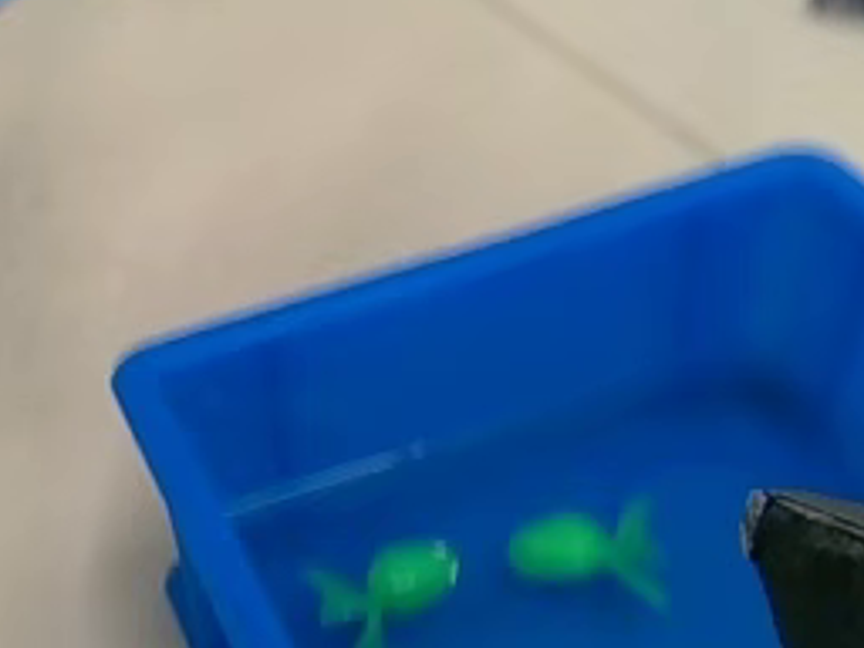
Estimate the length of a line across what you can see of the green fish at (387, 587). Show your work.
Real size ~ 3.0 cm
Endpoints: (349, 622), (440, 542)
Apparent size = sqrt((440 - 349)**2 + (622 - 542)**2) = 121 px
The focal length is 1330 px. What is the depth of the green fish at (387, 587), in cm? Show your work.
Depth = focal length * real size / apparent size = 1330 * 3.0 / 121 = 33.0 cm
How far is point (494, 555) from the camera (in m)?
0.328
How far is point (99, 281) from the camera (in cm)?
45.6
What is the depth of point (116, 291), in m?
0.450
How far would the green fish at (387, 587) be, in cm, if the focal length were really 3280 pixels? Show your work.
Depth = focal length * real size / apparent size = 3280 * 3.0 / 121 = 81.3 cm
